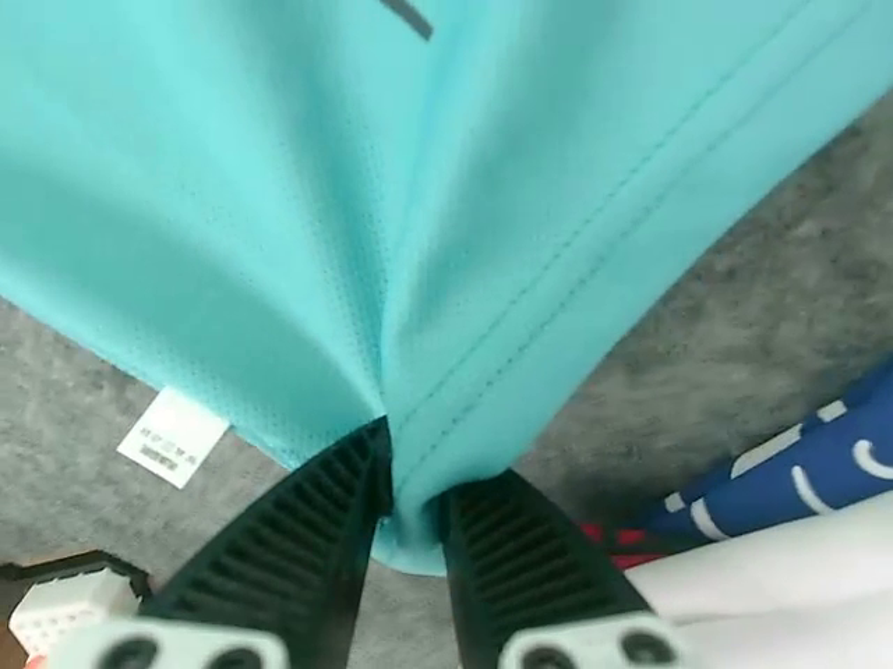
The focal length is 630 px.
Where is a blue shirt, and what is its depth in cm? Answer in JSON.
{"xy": [782, 481], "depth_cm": 14.4}
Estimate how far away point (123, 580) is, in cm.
24.3
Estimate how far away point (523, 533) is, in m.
0.098
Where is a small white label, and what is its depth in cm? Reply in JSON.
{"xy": [172, 436], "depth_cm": 19.2}
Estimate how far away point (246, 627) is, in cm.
7.7
